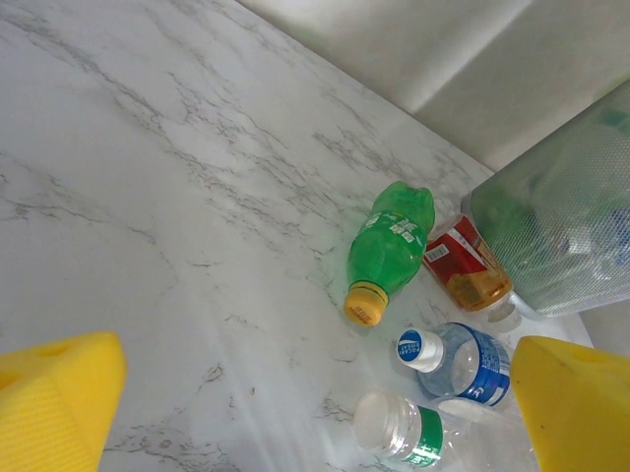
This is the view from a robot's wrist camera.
Which one, the red-labelled bottle near (468, 265) or the blue-labelled bottle near (463, 363), is farther from the gripper's fingertips?
red-labelled bottle

To keep away from the green bottle near (393, 246), should the gripper head left or head right?
left

In the frame, which way do you look from the green bottle near (393, 246) to find the blue-labelled bottle near (463, 363): down or up?
down

Does 100 mm of forward motion overshoot the green bottle near (393, 246), in terms of where the gripper's fingertips end up? Return a boolean.
false

